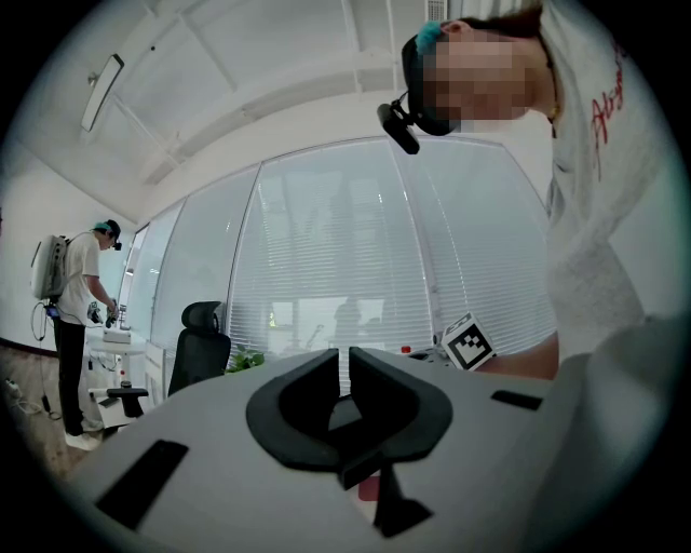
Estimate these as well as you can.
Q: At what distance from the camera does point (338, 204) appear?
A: 925 mm
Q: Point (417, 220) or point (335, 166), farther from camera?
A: Point (335, 166)
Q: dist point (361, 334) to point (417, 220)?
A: 650 mm
